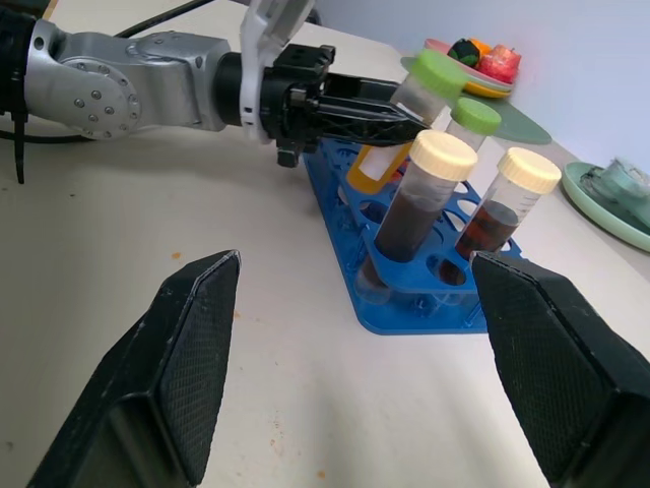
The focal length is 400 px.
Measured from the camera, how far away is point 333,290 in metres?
0.276

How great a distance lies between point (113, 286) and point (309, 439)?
13.6 centimetres

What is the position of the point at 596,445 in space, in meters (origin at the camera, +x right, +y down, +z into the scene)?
(0.043, 0.031, 0.061)

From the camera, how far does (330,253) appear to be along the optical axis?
0.302 meters

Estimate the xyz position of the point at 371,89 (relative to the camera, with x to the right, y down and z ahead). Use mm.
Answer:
(39, -113, 298)

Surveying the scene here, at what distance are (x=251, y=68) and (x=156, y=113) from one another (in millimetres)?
73

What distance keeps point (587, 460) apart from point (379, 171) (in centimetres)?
23.4

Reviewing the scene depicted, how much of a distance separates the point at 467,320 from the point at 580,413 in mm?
228

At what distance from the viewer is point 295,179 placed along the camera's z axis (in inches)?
14.19

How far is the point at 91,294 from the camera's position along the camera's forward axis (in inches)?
8.58

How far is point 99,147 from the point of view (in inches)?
12.22

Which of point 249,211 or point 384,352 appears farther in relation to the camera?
point 249,211

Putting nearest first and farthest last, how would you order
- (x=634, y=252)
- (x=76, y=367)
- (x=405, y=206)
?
(x=76, y=367) < (x=405, y=206) < (x=634, y=252)

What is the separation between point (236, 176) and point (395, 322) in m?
0.178

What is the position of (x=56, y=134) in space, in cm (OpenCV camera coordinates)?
(-20.2, -8.3, 30.8)

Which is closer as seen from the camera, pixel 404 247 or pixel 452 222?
pixel 404 247

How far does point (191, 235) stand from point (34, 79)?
13.1 cm

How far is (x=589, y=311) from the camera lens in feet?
0.229

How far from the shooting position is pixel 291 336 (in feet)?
0.774

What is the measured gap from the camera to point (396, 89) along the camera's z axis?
0.311m

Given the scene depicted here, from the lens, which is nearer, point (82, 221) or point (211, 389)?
point (211, 389)

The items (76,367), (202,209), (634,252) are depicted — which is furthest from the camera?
(634,252)

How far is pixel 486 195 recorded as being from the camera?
25.7 cm
